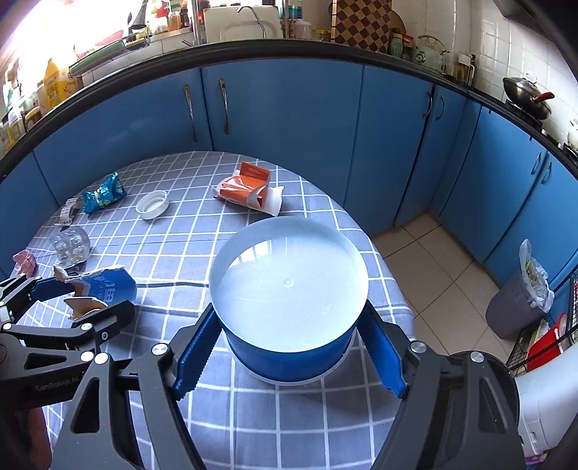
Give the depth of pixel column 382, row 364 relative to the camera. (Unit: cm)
Around 8.0 cm
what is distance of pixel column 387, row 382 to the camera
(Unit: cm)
Around 7.1 cm
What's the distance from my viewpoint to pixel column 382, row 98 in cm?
Around 46.4 cm
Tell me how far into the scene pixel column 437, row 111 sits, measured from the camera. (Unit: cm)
Around 55.8 cm
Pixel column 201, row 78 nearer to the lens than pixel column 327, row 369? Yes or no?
No
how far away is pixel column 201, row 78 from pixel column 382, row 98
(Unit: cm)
Around 45.3 cm
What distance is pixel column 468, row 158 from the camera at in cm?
Around 72.8 cm
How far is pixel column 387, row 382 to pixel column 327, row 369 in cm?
Around 3.8 cm
